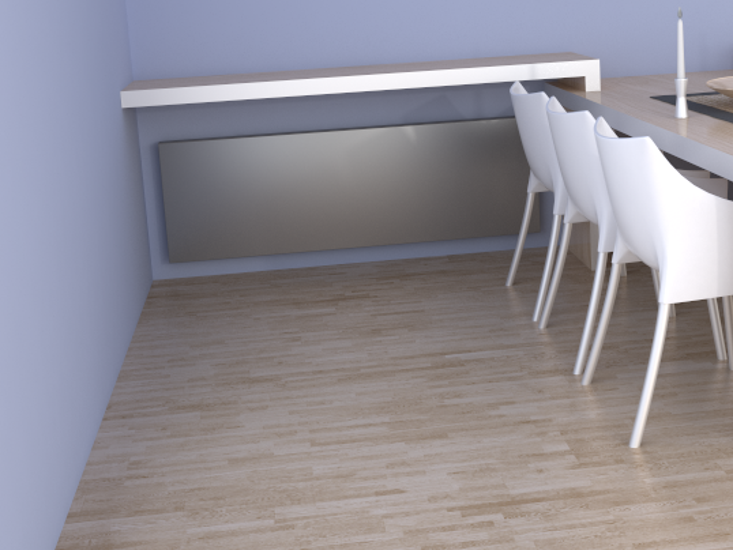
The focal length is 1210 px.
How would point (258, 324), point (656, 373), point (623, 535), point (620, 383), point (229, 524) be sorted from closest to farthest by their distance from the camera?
point (623, 535) < point (229, 524) < point (656, 373) < point (620, 383) < point (258, 324)

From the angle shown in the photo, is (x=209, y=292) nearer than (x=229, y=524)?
No

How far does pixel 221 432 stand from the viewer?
134 inches

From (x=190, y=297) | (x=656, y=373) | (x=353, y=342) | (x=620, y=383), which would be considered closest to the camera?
(x=656, y=373)

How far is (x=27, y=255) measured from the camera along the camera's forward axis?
8.87ft

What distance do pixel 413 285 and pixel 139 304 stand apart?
1052 mm

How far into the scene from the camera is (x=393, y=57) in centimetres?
499

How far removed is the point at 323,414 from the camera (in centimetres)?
348

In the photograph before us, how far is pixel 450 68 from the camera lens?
4.59 m

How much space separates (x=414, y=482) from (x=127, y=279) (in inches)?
67.6

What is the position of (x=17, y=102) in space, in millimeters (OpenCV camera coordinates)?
(-771, -382, 2688)

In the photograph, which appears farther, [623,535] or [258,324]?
[258,324]

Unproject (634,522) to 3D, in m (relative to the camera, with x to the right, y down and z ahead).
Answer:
(0.59, 0.55, 2.70)

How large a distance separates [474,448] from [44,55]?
1.49 meters

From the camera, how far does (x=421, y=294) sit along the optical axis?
463cm

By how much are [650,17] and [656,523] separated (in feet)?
9.59

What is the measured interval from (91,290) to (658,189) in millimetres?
1640

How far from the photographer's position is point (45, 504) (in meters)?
2.72

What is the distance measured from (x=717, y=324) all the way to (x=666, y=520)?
3.67ft

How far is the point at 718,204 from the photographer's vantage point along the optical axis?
2983 millimetres

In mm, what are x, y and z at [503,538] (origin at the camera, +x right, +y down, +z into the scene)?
(300, 572, 2675)

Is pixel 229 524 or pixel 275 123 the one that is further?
pixel 275 123

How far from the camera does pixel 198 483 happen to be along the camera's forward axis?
3.08 m
